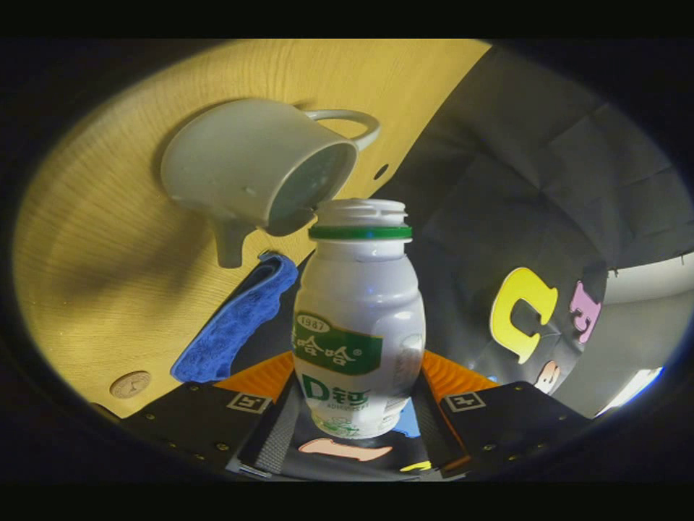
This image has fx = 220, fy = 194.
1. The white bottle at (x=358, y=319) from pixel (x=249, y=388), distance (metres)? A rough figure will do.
0.07m.
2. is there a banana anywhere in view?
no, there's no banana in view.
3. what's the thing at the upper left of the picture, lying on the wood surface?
it's a pale grey-white pot or pitcher with a handle and a spout.
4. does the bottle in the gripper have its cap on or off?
cap off, open
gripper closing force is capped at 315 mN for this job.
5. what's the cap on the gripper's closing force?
315 mN
